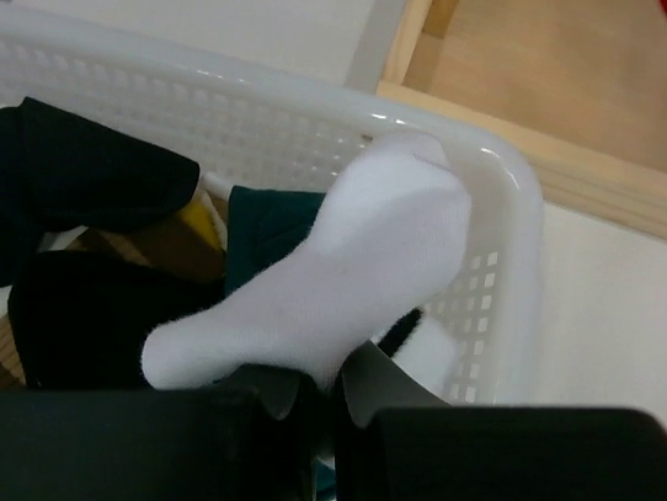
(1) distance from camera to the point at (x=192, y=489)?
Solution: About 0.030 metres from the camera.
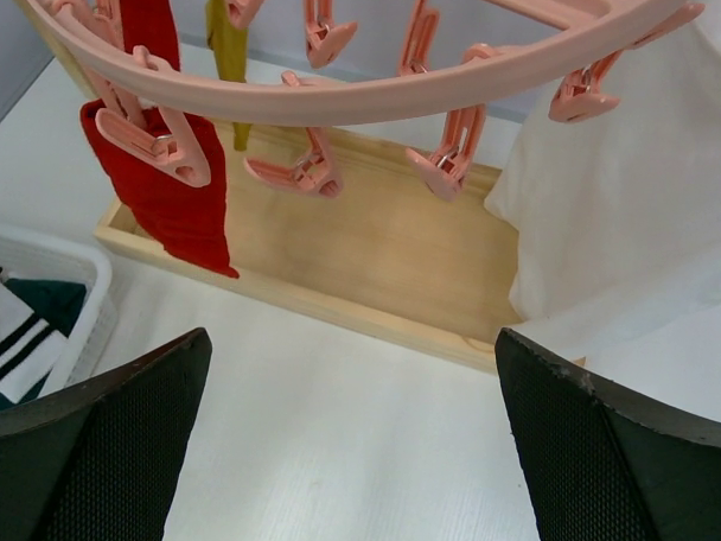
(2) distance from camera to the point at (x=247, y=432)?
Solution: About 0.495 metres from the camera.
